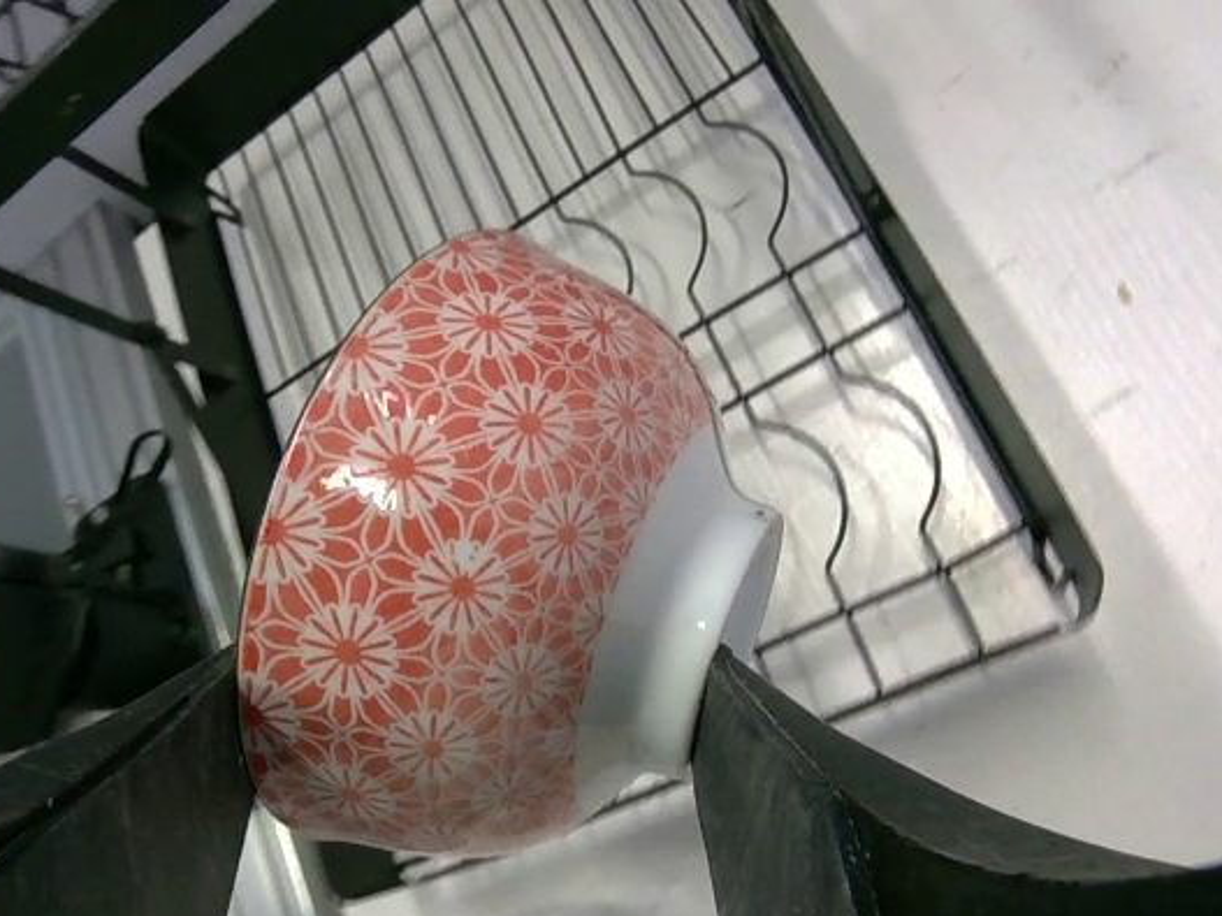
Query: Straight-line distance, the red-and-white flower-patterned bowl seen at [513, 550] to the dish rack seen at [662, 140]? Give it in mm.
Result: Just about 329 mm.
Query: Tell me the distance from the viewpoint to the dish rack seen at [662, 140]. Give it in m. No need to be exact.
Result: 0.39 m, roughly.
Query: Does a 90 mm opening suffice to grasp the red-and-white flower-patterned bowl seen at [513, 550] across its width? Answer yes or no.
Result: yes
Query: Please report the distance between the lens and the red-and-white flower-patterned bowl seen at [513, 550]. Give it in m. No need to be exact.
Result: The camera is 0.12 m from the red-and-white flower-patterned bowl seen at [513, 550].
